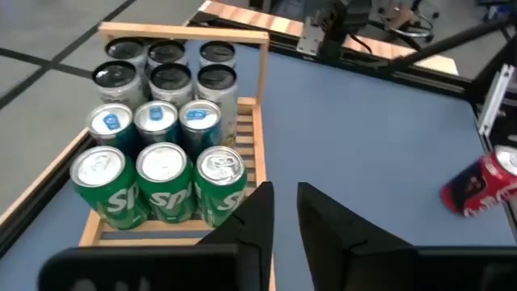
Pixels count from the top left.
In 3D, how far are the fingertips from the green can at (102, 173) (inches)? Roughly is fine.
10 in.
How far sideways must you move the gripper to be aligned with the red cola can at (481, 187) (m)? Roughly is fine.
Right by 0.32 m.
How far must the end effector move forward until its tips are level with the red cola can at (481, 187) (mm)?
249 mm.
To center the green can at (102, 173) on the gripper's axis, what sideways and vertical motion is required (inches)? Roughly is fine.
Left by 7 in, down by 3 in.
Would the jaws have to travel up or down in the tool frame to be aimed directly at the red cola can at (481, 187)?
Down.
